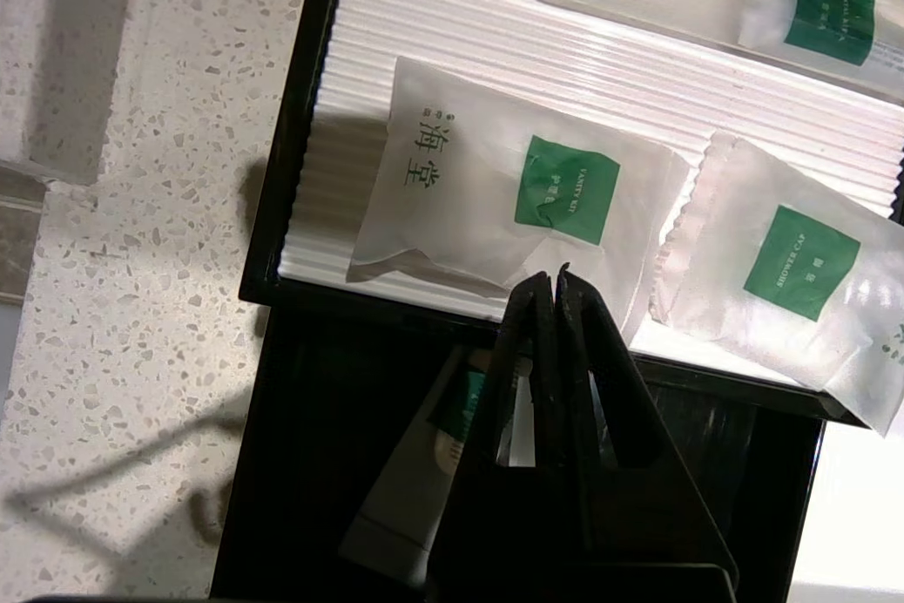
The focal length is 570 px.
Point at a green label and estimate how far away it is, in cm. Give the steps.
Location: (806, 255)
Edges: (784, 308), (821, 223)
Apparent size = √((821 - 784)² + (308 - 223)²) = 93 px
Physical size ≈ 3.0 cm
Distance = focal length · physical size / apparent size = 570 · 3.0 / 93 = 18.4 cm
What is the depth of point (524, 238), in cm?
17.1
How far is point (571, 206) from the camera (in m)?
0.17
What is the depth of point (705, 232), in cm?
18.4
